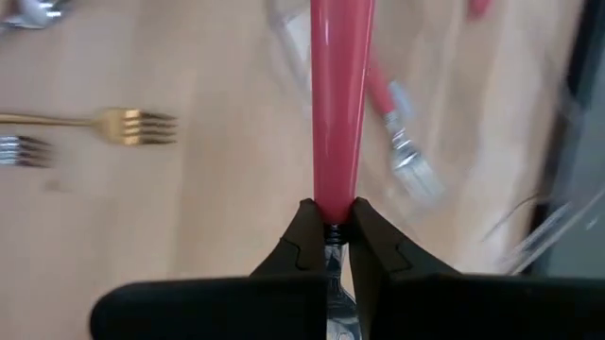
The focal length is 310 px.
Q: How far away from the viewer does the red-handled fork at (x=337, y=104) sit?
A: Approx. 8.7 cm
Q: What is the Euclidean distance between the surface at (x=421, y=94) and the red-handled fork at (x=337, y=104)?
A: Approx. 24.0 cm
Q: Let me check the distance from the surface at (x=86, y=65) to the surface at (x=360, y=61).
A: Approx. 22.9 cm
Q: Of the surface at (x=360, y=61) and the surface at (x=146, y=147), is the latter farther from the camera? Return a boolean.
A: True
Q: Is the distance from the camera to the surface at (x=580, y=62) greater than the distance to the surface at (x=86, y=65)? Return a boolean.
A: True
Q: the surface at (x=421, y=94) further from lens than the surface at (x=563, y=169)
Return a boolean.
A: False
